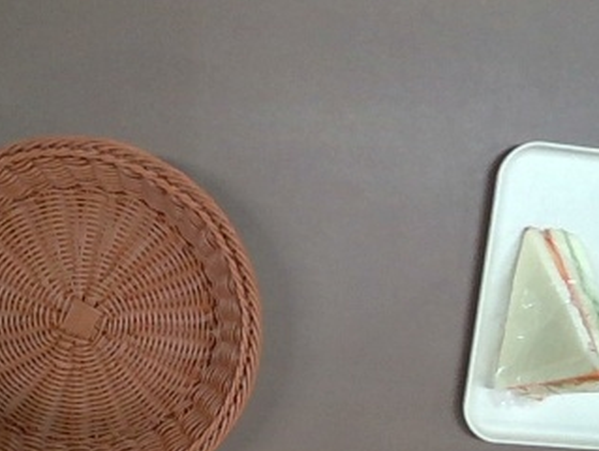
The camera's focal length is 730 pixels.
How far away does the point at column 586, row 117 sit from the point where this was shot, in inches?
25.5 inches.
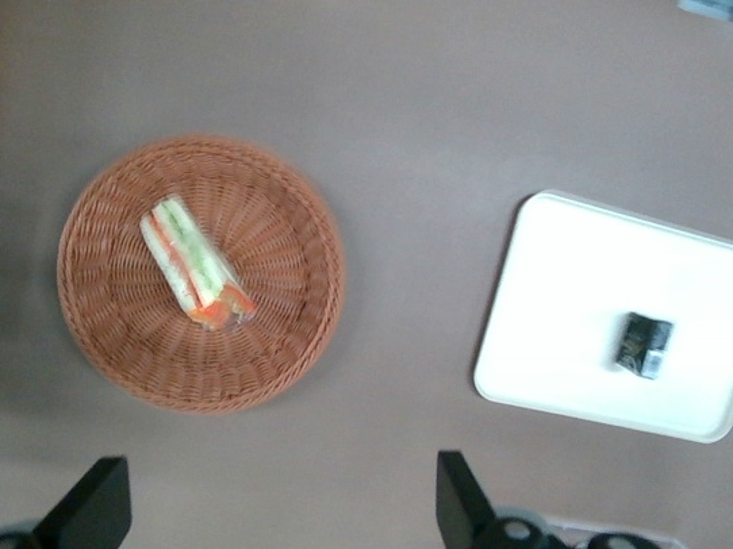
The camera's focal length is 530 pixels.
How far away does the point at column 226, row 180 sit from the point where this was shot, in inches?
22.8 inches.
